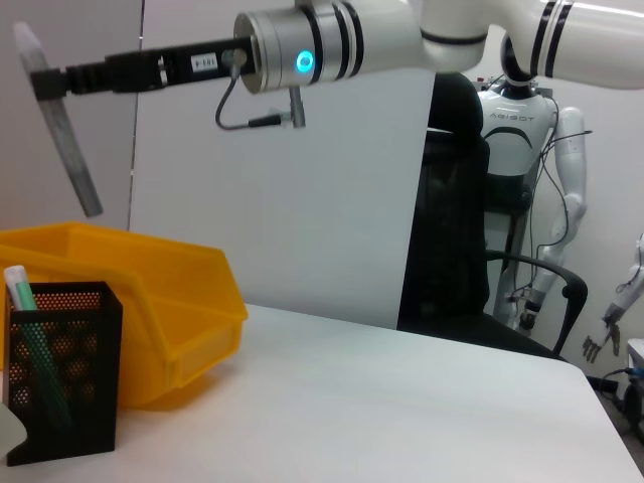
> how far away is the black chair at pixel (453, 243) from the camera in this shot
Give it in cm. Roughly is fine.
Depth: 199 cm.
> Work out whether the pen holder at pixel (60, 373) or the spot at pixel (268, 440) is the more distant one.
The spot at pixel (268, 440), by depth.
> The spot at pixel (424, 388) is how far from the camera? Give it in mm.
I'd estimate 633 mm.
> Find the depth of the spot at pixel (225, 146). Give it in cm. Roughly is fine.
Around 85 cm.
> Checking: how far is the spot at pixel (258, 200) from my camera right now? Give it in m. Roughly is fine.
Close to 0.86 m.
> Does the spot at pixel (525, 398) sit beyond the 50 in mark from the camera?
No.
